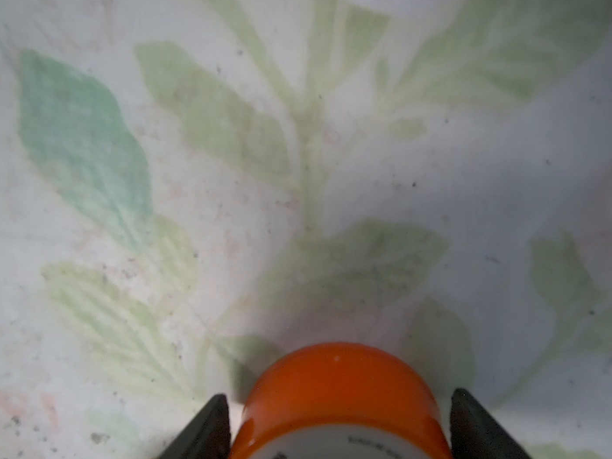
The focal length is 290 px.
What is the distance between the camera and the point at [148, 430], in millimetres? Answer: 113
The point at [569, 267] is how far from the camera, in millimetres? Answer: 82
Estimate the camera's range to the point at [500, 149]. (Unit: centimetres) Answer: 7.7
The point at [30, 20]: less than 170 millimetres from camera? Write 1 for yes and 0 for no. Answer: 1
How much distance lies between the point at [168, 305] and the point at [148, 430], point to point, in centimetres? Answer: 5.0
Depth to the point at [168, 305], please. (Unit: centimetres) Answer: 9.9
